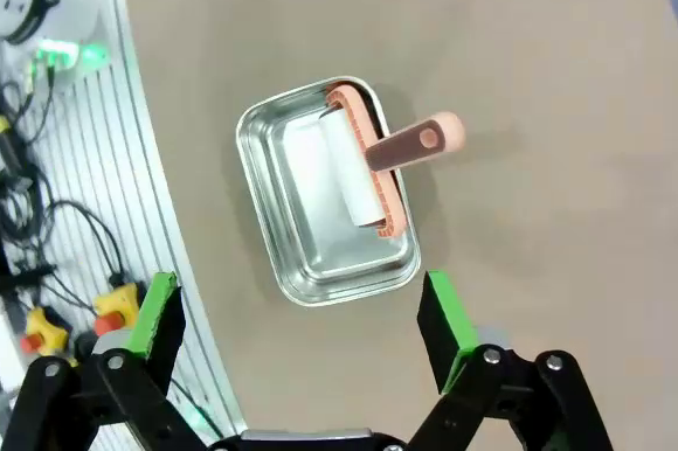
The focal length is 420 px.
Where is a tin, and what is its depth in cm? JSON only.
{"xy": [325, 196], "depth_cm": 40.7}
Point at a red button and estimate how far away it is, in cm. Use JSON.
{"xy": [29, 342], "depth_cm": 60.8}
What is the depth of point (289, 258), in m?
0.395
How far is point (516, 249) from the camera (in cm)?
36.8
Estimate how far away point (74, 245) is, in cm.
66.8
